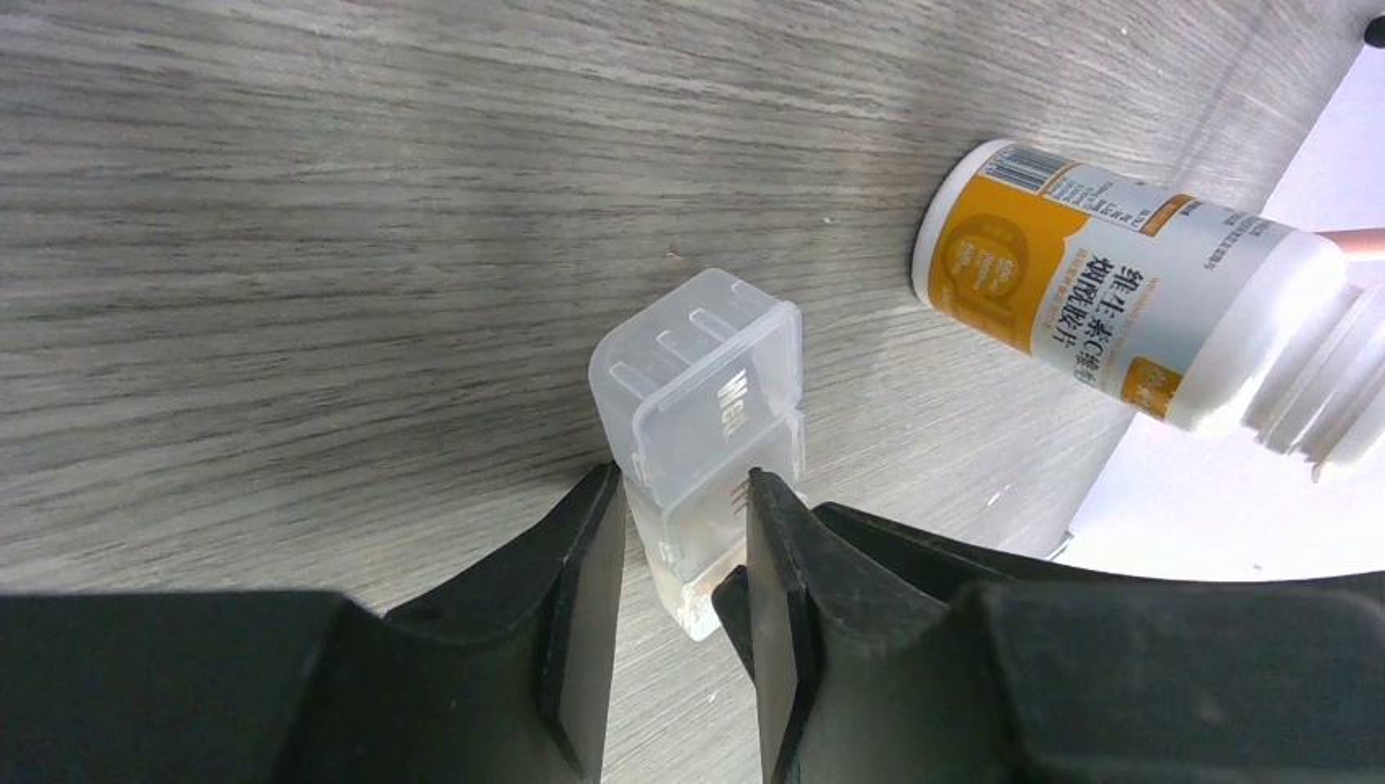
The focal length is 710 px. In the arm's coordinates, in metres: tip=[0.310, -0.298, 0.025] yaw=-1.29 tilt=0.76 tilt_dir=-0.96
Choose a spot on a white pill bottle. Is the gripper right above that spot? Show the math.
White pill bottle: at (1129, 312)
Going straight down, the gripper lands at: (677, 479)
Offset right in the picture ≈ 0.092 m
Offset up in the picture ≈ 0.026 m
Picture right, in the arm's axes = (cos(yaw), sin(yaw)) = (cos(-1.29), sin(-1.29)) = (0.277, -0.961)
Picture up, in the arm's axes = (-sin(yaw), cos(yaw)) = (0.961, 0.277)
Move = offset right · picture right + offset up · picture up = 0.092 · (0.277, -0.961) + 0.026 · (0.961, 0.277) = (0.050, -0.081) m
Target = tip + move = (0.310, -0.298) + (0.050, -0.081) = (0.360, -0.379) m
Length of the move = √(0.050² + (-0.081)²) = 0.095 m
Lined up (within 0.02 m)? 0.095 ≥ 0.02, so no
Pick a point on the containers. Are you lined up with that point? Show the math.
Containers: at (703, 410)
Going straight down, the gripper lands at: (677, 479)
Offset right in the picture ≈ -0.004 m
Offset up in the picture ≈ 0.027 m
Picture right, in the arm's axes = (cos(yaw), sin(yaw)) = (cos(-1.29), sin(-1.29)) = (0.277, -0.961)
Picture up, in the arm's axes = (-sin(yaw), cos(yaw)) = (0.961, 0.277)
Move = offset right · picture right + offset up · picture up = -0.004 · (0.277, -0.961) + 0.027 · (0.961, 0.277) = (0.025, 0.011) m
Target = tip + move = (0.310, -0.298) + (0.025, 0.011) = (0.335, -0.287) m
Length of the move = √(0.025² + 0.011²) = 0.027 m
Lined up (within 0.02 m)? 0.027 ≥ 0.02, so no
